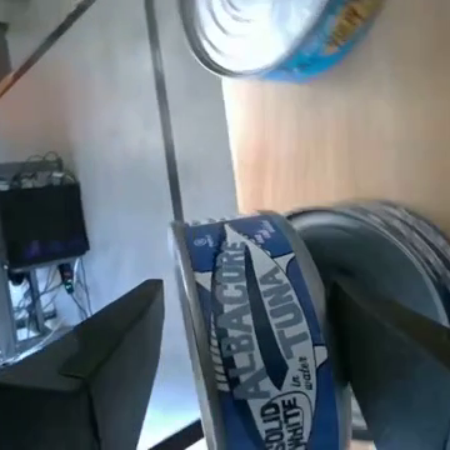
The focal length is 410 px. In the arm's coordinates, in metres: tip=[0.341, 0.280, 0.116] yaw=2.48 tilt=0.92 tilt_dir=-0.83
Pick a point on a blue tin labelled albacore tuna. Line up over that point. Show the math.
Blue tin labelled albacore tuna: at (259, 328)
Going straight down, the gripper lands at: (252, 299)
Error right in the picture ≈ 0.012 m
Error up in the picture ≈ -0.001 m
Picture right, in the arm's axes = (cos(yaw), sin(yaw)) = (cos(2.48), sin(2.48)) = (-0.789, 0.614)
Picture up, in the arm's axes = (-sin(yaw), cos(yaw)) = (-0.614, -0.789)
Move = error right × picture right + error up × picture up = 0.012 × (-0.789, 0.614) + (-0.001) × (-0.614, -0.789) = (-0.009, 0.008) m
Target = tip + move = (0.341, 0.280) + (-0.009, 0.008) = (0.332, 0.288) m
Distance to move = √((-0.009)² + 0.008²) = 0.012 m
Lined up to begin with (within 0.02 m)? 0.012 < 0.02, so yes
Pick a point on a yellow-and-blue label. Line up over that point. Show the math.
Yellow-and-blue label: at (325, 45)
Going straight down, the gripper lands at: (252, 299)
Error right in the picture ≈ -0.025 m, after correcting for the viewing angle (in raw pixels, the point is right of the landing spot)
Error up in the picture ≈ 0.076 m
Picture right, in the arm's axes = (cos(yaw), sin(yaw)) = (cos(2.48), sin(2.48)) = (-0.789, 0.614)
Picture up, in the arm's axes = (-sin(yaw), cos(yaw)) = (-0.614, -0.789)
Move = error right × picture right + error up × picture up = -0.025 × (-0.789, 0.614) + 0.076 × (-0.614, -0.789) = (-0.027, -0.075) m
Target = tip + move = (0.341, 0.280) + (-0.027, -0.075) = (0.314, 0.205) m
Distance to move = √((-0.027)² + (-0.075)²) = 0.080 m
Lined up to begin with (within 0.02 m)? 0.080 ≥ 0.02, so no
